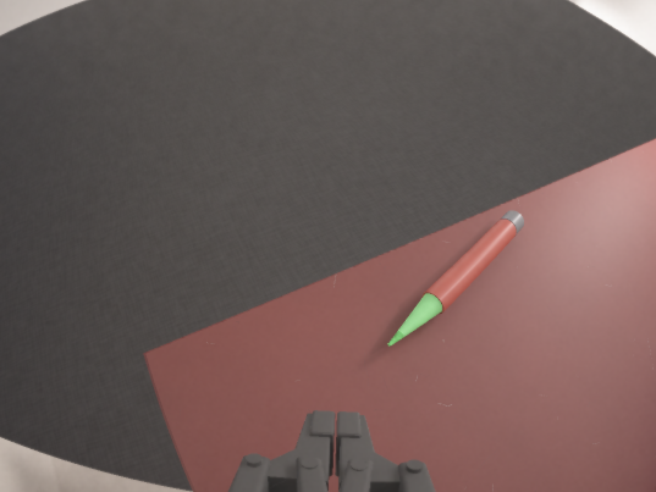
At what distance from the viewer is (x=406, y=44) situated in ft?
6.818

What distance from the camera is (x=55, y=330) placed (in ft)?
3.134

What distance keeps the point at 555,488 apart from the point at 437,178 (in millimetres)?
1286

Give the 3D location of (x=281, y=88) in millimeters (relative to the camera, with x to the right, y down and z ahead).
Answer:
(-213, -708, 1698)

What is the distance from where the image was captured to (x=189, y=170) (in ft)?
4.437

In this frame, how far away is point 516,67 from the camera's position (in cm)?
204.6

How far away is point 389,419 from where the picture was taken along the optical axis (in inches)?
7.97

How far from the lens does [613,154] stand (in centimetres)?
160.1

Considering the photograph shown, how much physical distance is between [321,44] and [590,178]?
78.30 inches

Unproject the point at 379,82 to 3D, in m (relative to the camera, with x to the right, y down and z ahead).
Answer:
(0.234, -0.774, 1.770)

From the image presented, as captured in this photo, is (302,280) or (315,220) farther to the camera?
(315,220)

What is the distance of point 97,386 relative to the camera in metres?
0.873

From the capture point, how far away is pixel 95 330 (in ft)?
3.174

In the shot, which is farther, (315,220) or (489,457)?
(315,220)

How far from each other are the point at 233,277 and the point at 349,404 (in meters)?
0.926

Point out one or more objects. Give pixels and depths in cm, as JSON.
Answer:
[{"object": "marker", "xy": [462, 274], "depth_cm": 24.2}]

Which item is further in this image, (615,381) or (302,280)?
(302,280)
